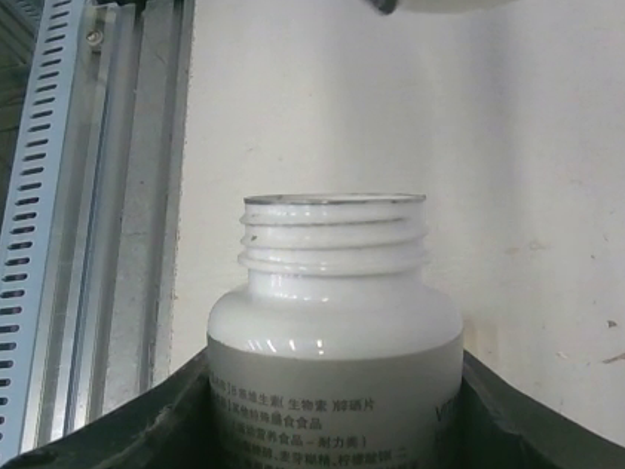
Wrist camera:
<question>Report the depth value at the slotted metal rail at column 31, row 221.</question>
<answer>38 centimeters or so.</answer>
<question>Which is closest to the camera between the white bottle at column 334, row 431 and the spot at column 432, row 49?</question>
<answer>I'd say the white bottle at column 334, row 431.</answer>
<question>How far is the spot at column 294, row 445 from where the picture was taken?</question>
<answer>The depth is 9 centimeters.</answer>
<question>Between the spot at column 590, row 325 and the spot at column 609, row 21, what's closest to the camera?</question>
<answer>The spot at column 590, row 325 is nearer.</answer>
